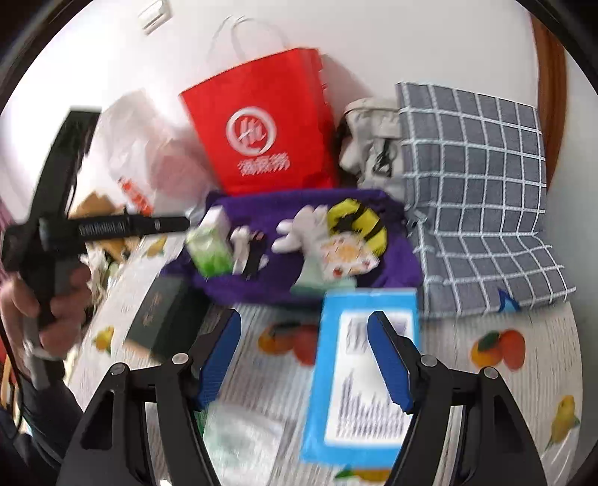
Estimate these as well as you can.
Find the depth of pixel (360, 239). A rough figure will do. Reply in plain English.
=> About 278 mm.
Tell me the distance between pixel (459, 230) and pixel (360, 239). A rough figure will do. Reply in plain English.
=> It comes to 156 mm.
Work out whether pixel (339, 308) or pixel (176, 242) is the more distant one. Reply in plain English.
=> Pixel (176, 242), I'd say.
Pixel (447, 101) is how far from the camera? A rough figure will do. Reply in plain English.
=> I'd say 207 mm.
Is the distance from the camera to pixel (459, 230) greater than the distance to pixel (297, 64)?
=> yep
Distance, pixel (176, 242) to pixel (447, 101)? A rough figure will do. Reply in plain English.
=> It's about 547 mm.
